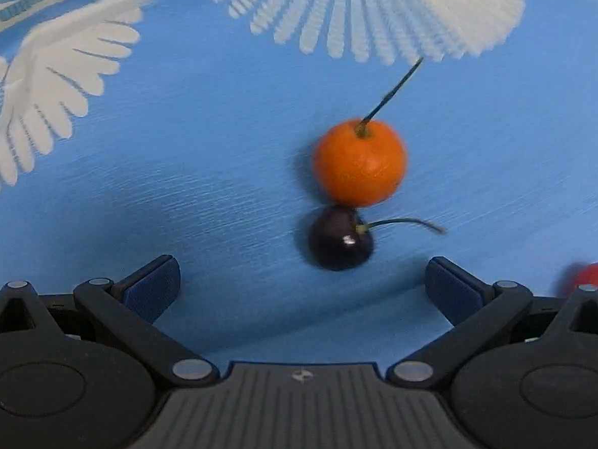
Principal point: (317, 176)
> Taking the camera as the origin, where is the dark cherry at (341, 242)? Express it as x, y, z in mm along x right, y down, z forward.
[14, 29, 144]
